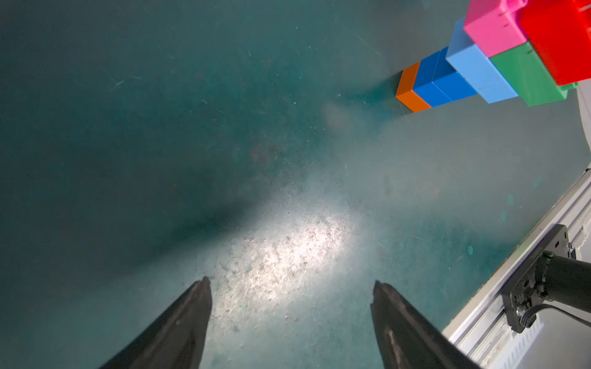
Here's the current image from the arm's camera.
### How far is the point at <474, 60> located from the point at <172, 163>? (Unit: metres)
Around 0.217 metres.

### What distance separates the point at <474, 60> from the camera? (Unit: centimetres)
It's 14.4 centimetres away.

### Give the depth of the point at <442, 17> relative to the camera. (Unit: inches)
That's 9.3 inches.

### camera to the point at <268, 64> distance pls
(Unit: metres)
0.159 metres or so.

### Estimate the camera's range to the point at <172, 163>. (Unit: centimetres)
Roughly 13.5 centimetres from the viewpoint.

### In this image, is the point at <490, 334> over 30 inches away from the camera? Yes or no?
no

